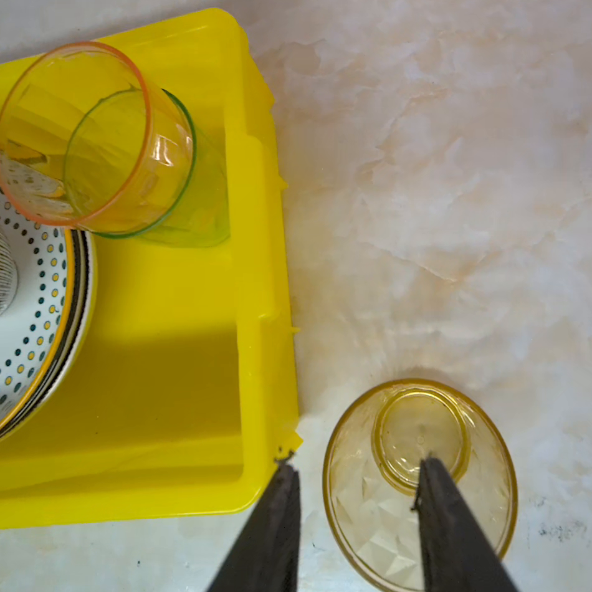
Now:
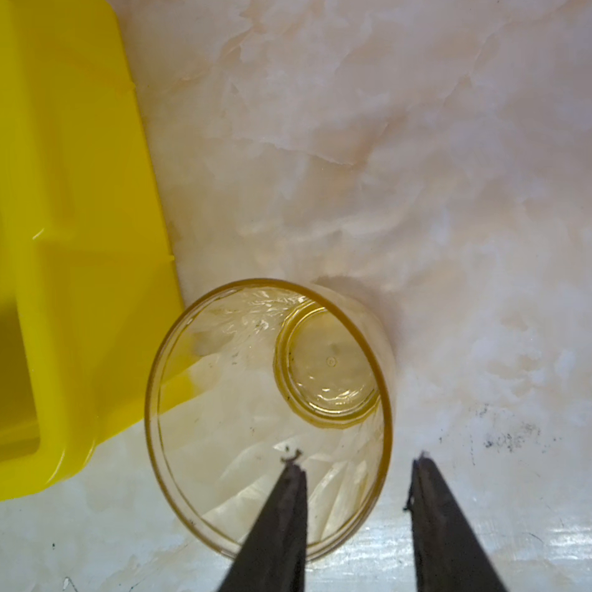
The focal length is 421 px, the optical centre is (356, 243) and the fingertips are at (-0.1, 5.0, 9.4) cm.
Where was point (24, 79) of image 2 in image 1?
[264, 200]
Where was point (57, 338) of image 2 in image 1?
[265, 395]
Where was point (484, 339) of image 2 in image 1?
[547, 443]
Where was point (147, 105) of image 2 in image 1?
[288, 199]
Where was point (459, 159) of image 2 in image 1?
[540, 295]
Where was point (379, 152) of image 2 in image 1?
[476, 276]
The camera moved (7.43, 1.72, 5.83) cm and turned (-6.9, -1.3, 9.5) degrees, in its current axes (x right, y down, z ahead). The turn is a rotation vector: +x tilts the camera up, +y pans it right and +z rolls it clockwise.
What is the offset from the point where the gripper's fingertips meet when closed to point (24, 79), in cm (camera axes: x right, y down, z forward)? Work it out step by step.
Match in image 1: (264, 200)
Lens distortion: small
Without the rotation = (264, 200) rotated by (6.9, 1.3, -9.5) degrees = (262, 164)
Disparity in x = 262 - 24 = 238 px
Pixels from centre = 262 - 356 = -94 px
Depth = (focal length · move right - pixels from centre · move ahead) / disparity = (421 · 7.43 - (-94) · 5.83) / 238 = (3128.03 - (-548.02)) / 238 = 3676.05 / 238 = 15.4 cm
Right of the camera ≈ -12.1 cm
Down from the camera ≈ -5.6 cm
From the fingertips = (right, down, depth) - fingertips = (-12.1, -5.6, 15.4) - (-0.1, 5.0, 9.4) = (-12.0, -10.6, 6.0) cm
Between the fingers? no
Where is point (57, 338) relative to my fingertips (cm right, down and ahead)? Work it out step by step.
Match in image 1: (265, 395)
Lens distortion: small
Without the rotation = (265, 395) rotated by (6.9, 1.3, -9.5) degrees = (299, 351)
Disparity in x = 299 - 57 = 242 px
Pixels from centre = 299 - 356 = -57 px
Depth = (focal length · move right - pixels from centre · move ahead) / disparity = (421 · 7.43 - (-57) · 5.83) / 242 = (3128.03 - (-332.31)) / 242 = 3460.34 / 242 = 14.3 cm
Right of the camera ≈ -10.1 cm
Down from the camera ≈ 3.0 cm
From the fingertips = (right, down, depth) - fingertips = (-10.1, 3.0, 14.3) - (-0.1, 5.0, 9.4) = (-10.0, -2.0, 4.9) cm
Between the fingers? no
